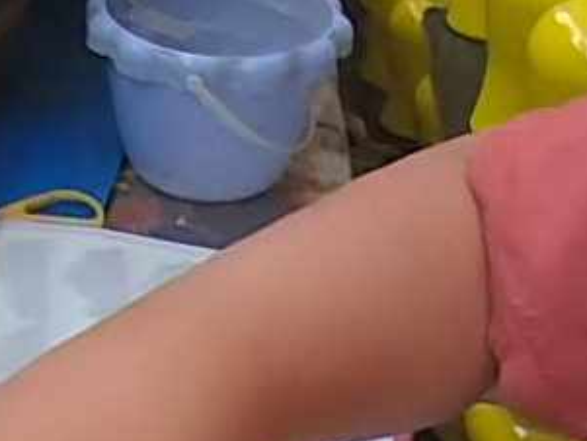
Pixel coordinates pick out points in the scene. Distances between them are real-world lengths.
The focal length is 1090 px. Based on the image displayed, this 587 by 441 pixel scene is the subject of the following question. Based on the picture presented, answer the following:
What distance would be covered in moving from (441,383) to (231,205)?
348 millimetres

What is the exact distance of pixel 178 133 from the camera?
2.114 feet

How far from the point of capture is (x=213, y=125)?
2.069 feet

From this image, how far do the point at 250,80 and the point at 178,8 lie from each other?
11.4 centimetres

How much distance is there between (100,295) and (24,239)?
0.06 m

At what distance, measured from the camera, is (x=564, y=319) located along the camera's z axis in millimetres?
339

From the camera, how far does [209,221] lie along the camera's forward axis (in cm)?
67.6

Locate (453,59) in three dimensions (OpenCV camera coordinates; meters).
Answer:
(0.160, -0.162, 1.117)

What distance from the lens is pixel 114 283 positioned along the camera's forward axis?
61.0 centimetres

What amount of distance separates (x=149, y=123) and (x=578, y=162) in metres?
0.37

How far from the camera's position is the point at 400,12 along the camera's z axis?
1380 millimetres

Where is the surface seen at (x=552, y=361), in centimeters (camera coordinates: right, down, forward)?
(8.1, 4.4, 35.1)

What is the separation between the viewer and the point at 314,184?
0.72 meters

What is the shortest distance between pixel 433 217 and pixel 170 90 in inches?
11.38

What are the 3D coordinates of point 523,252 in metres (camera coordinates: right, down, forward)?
(0.070, 0.010, 0.342)

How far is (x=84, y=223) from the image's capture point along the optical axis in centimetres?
62.7

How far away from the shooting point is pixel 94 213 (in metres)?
0.64
